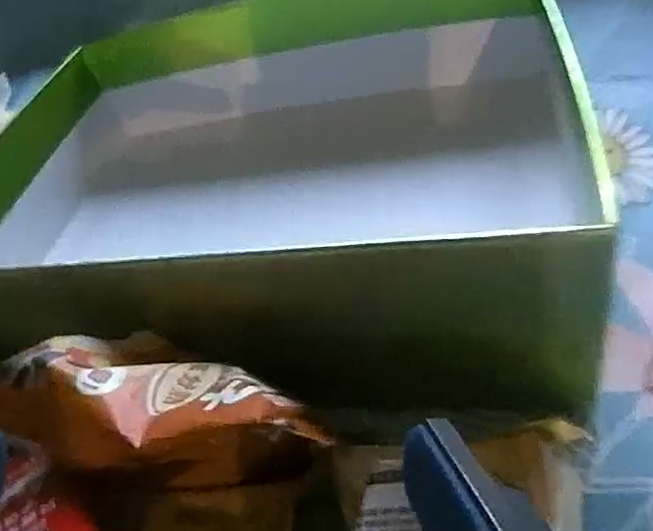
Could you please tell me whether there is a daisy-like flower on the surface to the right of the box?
Yes, a white daisy-like flower is visible there.
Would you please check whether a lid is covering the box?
No, it is open.
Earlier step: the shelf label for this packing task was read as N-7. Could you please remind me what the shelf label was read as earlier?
N-7
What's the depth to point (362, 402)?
~7.8 inches.
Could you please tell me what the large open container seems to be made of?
It seems to be made of cardboard.
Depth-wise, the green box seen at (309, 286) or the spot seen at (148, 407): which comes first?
The spot seen at (148, 407).
